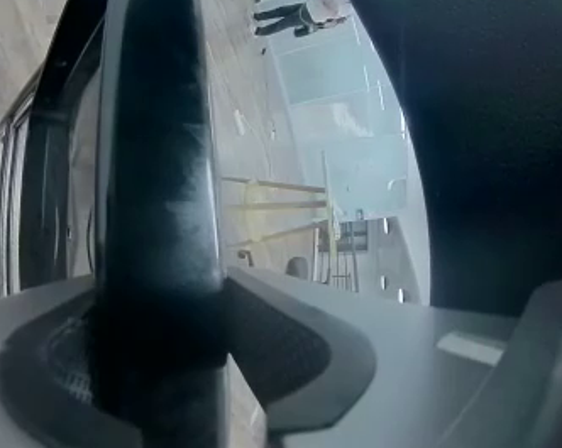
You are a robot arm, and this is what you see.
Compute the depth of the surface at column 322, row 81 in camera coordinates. 4.24 meters
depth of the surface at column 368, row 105 4.47 meters
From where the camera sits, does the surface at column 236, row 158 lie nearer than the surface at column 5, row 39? No
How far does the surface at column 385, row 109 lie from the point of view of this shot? 4.51 meters
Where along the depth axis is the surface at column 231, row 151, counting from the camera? 1.87 meters
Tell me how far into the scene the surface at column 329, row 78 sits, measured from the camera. 4.21 meters
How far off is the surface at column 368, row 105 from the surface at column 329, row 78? 0.87 meters
